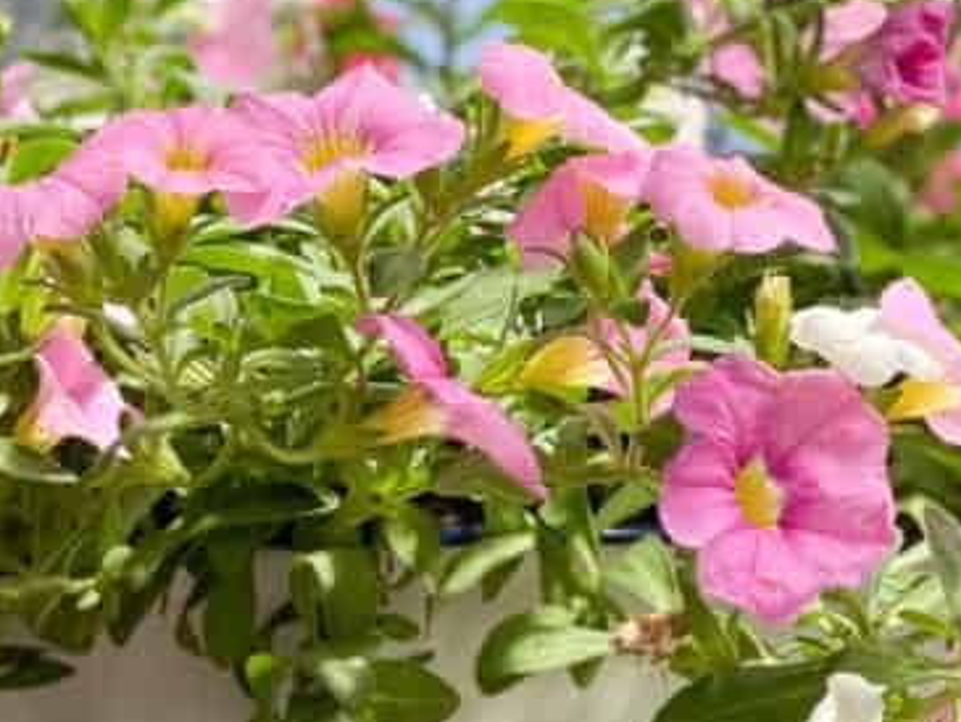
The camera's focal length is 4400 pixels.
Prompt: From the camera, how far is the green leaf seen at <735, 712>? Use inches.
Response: Its depth is about 22 in.

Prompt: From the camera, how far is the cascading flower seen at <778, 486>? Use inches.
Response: Its depth is about 21 in.

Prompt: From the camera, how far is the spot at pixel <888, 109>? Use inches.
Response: Its depth is about 24 in.

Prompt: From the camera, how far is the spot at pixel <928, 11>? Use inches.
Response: Its depth is about 24 in.

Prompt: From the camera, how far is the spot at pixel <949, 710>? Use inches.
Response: Its depth is about 21 in.

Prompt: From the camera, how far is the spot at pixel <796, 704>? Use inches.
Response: Its depth is about 21 in.

